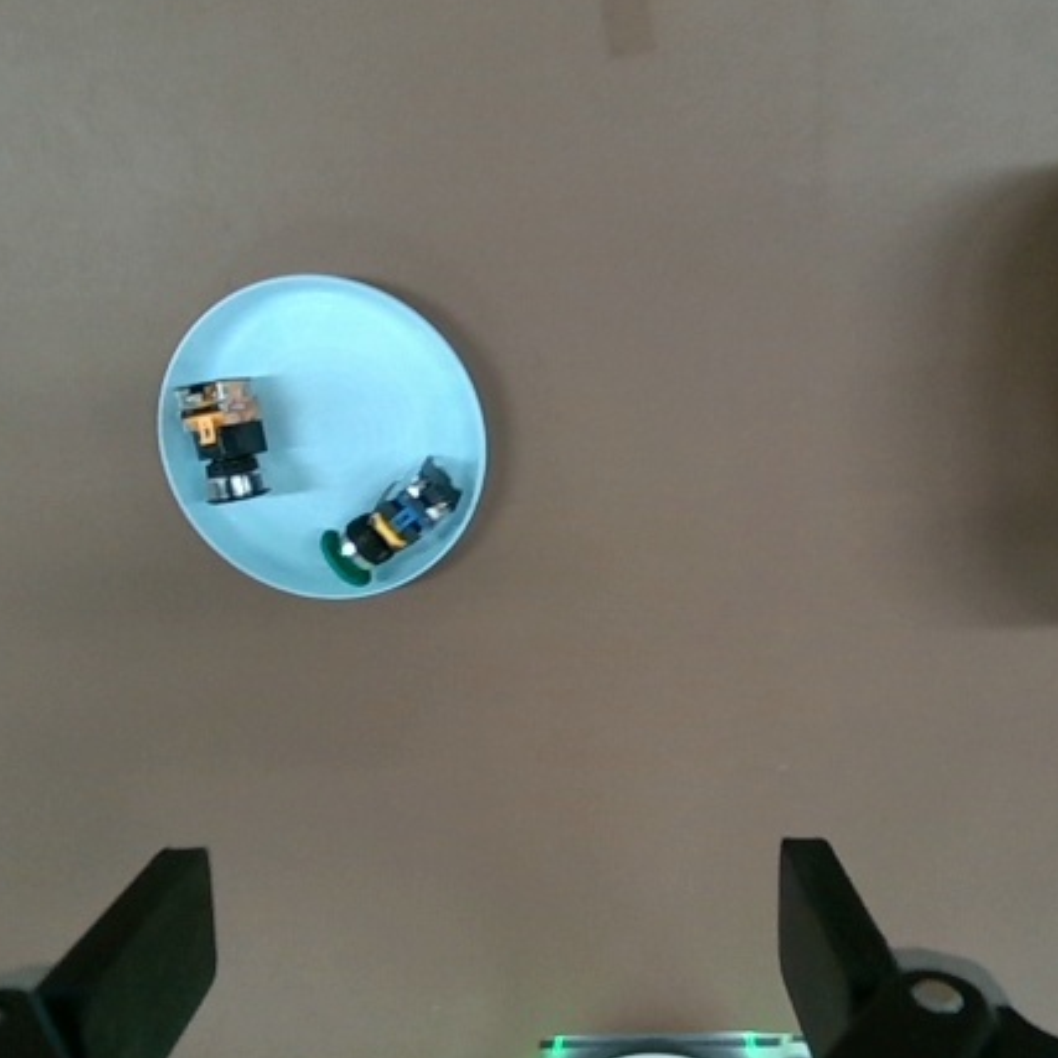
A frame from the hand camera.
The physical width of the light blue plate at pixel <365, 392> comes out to eighteen centimetres.
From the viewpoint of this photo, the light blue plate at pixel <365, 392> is fifty-four centimetres away.
